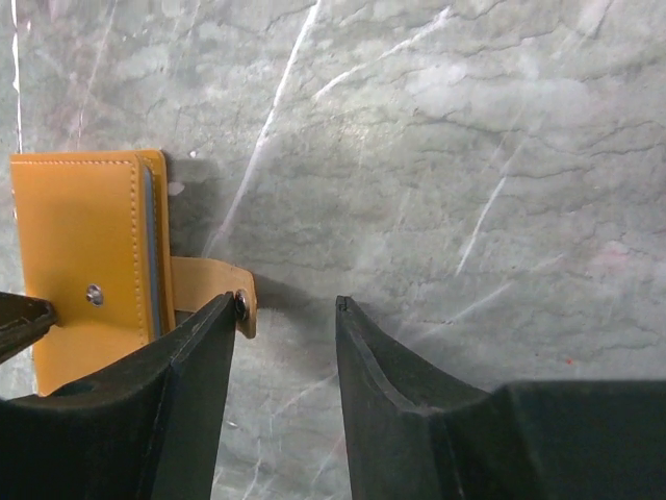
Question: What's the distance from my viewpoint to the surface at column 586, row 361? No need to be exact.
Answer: 134 mm

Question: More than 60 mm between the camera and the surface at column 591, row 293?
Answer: yes

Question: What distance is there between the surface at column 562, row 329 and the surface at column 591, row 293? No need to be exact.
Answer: 13 mm

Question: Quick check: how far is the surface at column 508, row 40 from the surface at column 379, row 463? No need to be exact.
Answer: 115 mm

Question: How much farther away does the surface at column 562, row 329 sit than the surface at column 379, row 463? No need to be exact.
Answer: 68 mm

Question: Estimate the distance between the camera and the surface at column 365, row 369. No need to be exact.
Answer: 86 mm

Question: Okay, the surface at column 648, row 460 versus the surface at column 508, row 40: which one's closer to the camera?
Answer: the surface at column 648, row 460

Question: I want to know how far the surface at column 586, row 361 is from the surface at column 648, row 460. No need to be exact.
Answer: 117 mm

